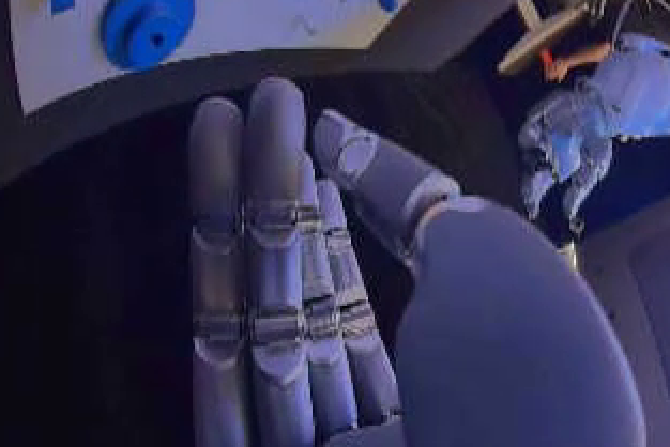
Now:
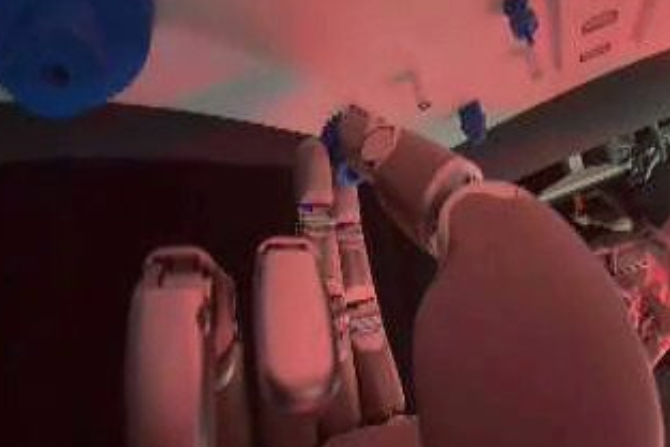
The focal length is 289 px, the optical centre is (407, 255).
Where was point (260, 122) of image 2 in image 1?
[243, 49]
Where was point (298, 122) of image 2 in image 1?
[267, 41]
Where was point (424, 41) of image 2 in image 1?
out of view
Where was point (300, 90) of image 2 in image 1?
[264, 19]
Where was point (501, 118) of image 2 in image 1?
out of view
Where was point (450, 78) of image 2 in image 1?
out of view
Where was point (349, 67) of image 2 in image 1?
out of view
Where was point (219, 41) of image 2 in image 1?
[217, 6]
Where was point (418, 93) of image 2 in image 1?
out of view
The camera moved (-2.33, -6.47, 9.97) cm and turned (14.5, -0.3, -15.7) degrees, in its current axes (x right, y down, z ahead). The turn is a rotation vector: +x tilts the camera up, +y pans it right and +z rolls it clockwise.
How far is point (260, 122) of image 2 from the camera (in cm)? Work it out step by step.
Match in image 1: (243, 49)
Lens distortion: too large to triangulate
Depth by eye ≈ 15.0 cm
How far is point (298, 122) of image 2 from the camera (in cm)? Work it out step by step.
Match in image 1: (267, 41)
Lens distortion: too large to triangulate
Depth by eye ≈ 16.8 cm
